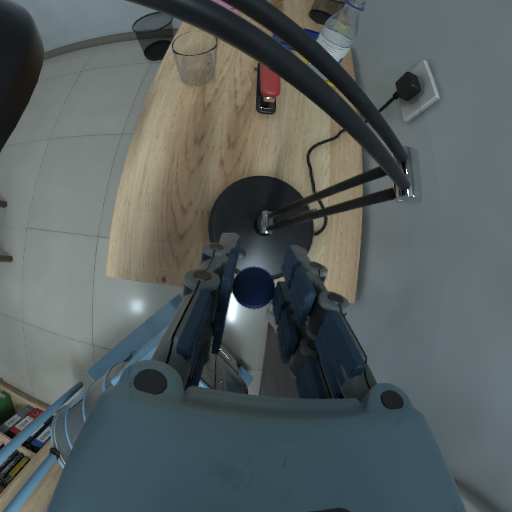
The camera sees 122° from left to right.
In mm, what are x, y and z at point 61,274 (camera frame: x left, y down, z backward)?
(1098, 104, -1038)

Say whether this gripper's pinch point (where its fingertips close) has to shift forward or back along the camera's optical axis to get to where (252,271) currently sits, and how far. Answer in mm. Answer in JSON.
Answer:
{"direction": "forward", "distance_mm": 21}

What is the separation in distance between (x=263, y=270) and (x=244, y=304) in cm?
2.8

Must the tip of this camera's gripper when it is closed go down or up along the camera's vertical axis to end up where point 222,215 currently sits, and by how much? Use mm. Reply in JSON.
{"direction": "up", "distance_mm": 80}

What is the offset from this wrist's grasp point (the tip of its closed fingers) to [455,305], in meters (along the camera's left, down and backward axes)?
(-0.221, 0.037, -0.050)

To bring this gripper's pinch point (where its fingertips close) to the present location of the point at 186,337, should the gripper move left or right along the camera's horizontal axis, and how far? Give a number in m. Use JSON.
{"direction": "left", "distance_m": 0.021}

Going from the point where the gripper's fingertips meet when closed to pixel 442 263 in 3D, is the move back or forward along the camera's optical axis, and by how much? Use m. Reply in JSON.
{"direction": "forward", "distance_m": 0.079}

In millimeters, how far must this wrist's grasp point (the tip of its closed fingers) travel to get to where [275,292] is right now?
26

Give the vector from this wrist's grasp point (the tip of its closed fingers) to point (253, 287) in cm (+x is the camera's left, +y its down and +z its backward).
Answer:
(0.3, 0.4, -2.0)

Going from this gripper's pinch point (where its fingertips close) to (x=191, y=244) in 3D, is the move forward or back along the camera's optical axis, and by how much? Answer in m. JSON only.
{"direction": "forward", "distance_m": 0.220}

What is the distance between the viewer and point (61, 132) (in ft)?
3.420

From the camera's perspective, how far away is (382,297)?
34.2 cm

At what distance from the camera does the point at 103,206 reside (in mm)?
1087

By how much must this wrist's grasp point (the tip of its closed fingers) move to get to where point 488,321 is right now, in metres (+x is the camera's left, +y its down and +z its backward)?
(-0.226, 0.046, -0.001)

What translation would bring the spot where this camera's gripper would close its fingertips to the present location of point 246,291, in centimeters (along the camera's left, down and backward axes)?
(0.8, 0.7, -1.9)

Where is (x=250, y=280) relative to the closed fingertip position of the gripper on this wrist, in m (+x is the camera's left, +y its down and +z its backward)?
(0.005, -0.001, -0.021)

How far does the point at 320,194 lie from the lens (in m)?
0.205

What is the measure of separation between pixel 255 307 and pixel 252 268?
0.028 meters

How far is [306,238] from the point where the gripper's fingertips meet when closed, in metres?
0.244

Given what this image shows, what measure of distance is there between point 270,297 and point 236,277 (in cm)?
2.8
